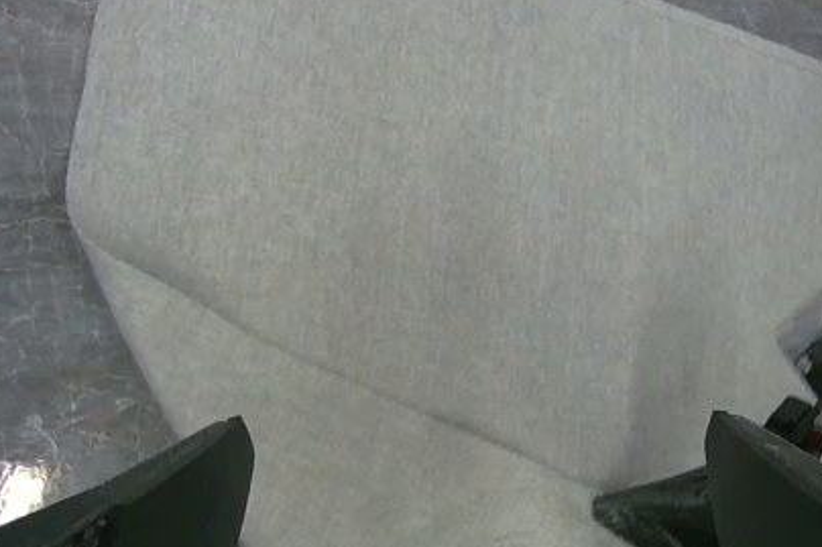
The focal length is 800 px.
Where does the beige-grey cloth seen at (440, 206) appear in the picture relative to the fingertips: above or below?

The beige-grey cloth seen at (440, 206) appears above the fingertips in the picture.

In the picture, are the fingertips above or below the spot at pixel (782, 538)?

In the picture, the fingertips are above the spot at pixel (782, 538).

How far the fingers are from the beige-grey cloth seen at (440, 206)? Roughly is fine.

My estimate: 0.27 meters.

